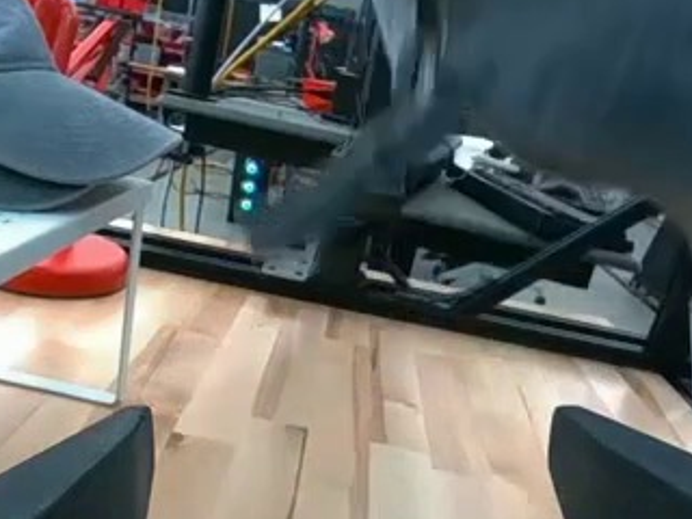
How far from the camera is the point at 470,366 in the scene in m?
0.664

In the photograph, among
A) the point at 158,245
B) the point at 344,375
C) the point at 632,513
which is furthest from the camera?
the point at 158,245

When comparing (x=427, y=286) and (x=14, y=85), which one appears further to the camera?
(x=427, y=286)

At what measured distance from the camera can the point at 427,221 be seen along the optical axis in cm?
102.1

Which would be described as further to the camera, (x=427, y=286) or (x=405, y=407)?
(x=427, y=286)

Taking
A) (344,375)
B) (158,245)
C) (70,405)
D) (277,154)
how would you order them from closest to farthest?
(70,405) → (344,375) → (158,245) → (277,154)

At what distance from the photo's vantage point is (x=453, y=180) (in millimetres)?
1234

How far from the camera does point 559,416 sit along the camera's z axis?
10.7 centimetres

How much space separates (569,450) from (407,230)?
3.045 feet

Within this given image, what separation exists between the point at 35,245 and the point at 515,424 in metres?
0.414

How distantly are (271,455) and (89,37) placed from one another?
42.7 cm

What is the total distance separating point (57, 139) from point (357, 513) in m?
0.271

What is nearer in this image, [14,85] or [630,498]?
[630,498]

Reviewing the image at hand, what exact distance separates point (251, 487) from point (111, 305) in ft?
0.862

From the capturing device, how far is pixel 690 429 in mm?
632

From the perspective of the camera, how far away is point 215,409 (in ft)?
1.615

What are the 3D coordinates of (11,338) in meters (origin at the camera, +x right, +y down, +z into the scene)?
(-0.256, 0.060, 0.514)

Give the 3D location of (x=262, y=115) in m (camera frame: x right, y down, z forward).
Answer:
(-0.126, -0.213, 1.055)

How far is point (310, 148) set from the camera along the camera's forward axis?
1037 mm

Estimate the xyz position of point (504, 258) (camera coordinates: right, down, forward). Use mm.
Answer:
(224, 0, 1023)

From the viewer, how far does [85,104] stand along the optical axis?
0.351m

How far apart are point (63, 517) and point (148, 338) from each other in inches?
20.64

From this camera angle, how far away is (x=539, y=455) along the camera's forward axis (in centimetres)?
53.2
